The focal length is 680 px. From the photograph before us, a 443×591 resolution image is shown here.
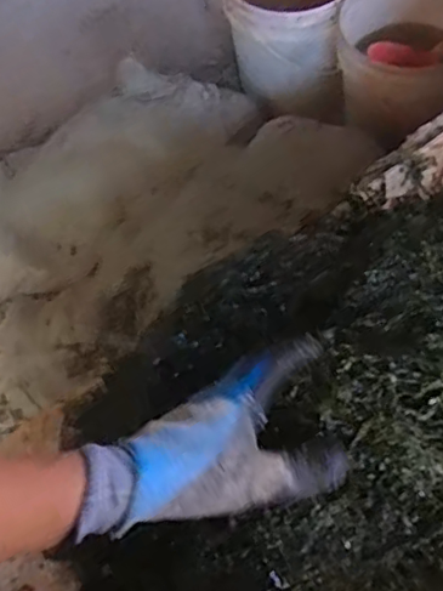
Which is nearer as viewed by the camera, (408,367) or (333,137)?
(408,367)

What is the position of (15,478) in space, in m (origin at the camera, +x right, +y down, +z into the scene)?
(-0.115, 0.102, 0.388)

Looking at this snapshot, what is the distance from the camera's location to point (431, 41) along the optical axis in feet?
4.832

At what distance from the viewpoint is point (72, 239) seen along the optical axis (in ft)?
4.563

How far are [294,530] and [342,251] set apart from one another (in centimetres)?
26.6

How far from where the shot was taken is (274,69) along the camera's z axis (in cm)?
153.0

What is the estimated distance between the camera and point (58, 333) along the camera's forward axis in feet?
3.956

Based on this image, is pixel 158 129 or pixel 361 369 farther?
pixel 158 129

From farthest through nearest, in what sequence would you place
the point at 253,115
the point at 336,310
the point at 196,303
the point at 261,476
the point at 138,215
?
1. the point at 253,115
2. the point at 138,215
3. the point at 196,303
4. the point at 336,310
5. the point at 261,476

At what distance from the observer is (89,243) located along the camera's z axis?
1.384m

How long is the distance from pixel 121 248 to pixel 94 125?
0.312 metres

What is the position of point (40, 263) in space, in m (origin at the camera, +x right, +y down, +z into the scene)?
(-0.344, -0.061, 1.312)

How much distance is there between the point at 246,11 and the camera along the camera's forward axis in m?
1.446

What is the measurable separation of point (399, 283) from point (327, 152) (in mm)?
735

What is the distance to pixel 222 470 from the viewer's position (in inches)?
16.57

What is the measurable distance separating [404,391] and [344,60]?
1.088 m

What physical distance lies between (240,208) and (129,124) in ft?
1.562

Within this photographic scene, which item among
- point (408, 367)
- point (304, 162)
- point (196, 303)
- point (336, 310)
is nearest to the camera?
point (408, 367)

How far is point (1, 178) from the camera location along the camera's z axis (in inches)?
61.67

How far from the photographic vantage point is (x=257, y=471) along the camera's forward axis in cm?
42.8

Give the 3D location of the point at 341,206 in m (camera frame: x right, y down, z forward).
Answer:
(0.127, -0.094, 0.718)

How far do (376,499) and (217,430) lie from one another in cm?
12.2
